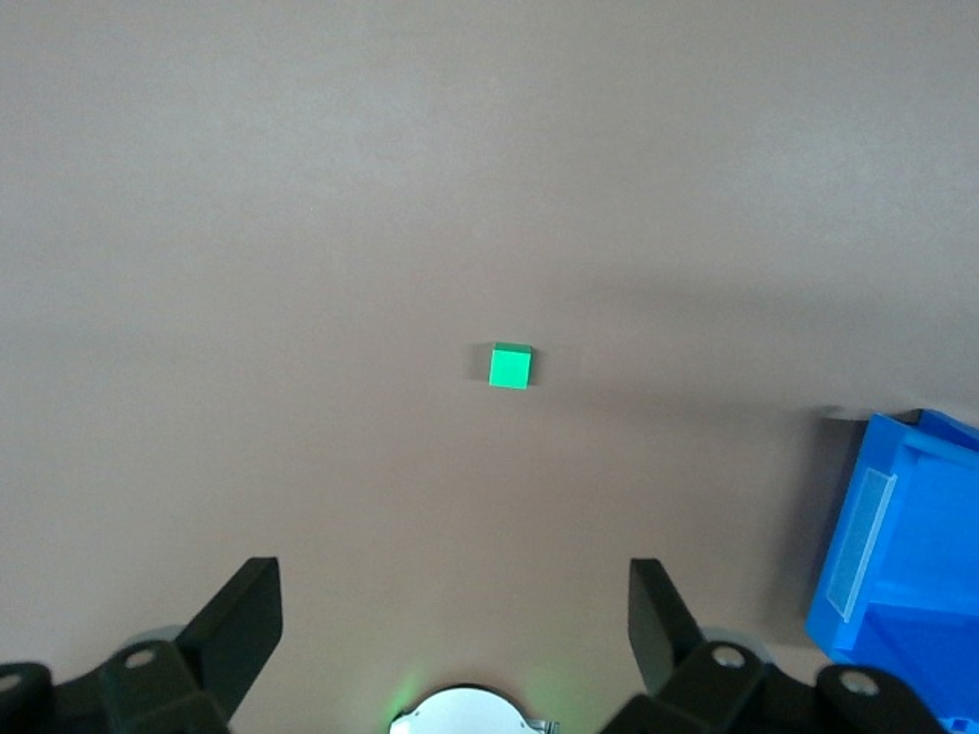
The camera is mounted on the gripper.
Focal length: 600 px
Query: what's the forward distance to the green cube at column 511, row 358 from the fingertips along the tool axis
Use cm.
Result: Approximately 39 centimeters.
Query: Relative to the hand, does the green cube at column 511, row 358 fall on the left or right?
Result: Right for the green cube at column 511, row 358.
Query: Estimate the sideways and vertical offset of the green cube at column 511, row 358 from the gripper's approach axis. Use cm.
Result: Move the gripper 3 centimeters to the right and 4 centimeters up.
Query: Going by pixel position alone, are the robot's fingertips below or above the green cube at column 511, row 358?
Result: In the photo, the robot's fingertips are below the green cube at column 511, row 358.
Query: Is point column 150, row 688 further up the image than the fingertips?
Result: No.
